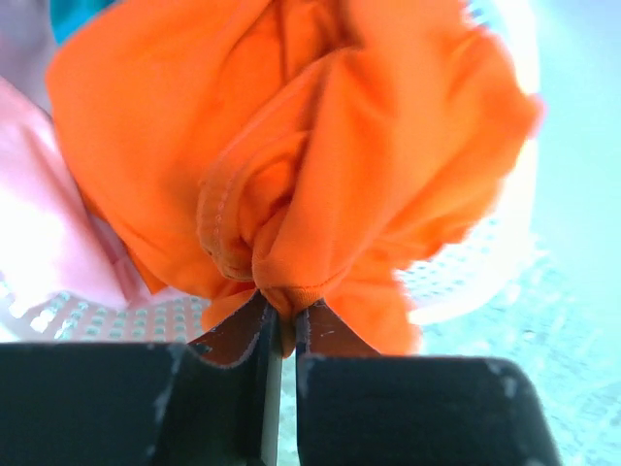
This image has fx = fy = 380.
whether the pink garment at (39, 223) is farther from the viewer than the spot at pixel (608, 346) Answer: no
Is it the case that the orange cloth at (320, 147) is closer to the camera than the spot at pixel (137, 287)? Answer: yes
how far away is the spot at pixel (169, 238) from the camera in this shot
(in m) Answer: approx. 0.173 m
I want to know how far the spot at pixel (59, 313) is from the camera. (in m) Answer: approx. 0.189 m
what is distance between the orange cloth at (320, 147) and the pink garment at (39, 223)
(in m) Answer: approx. 0.141 m
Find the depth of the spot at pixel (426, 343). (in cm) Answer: approx. 38.2 cm
